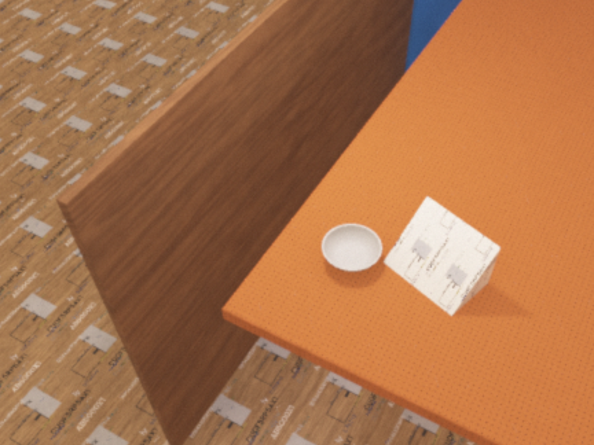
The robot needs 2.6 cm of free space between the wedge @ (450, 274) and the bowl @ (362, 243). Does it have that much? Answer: no
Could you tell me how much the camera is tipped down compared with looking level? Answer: 49°
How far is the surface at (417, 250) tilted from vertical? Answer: 45°
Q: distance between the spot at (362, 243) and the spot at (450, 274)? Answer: 15.5 cm
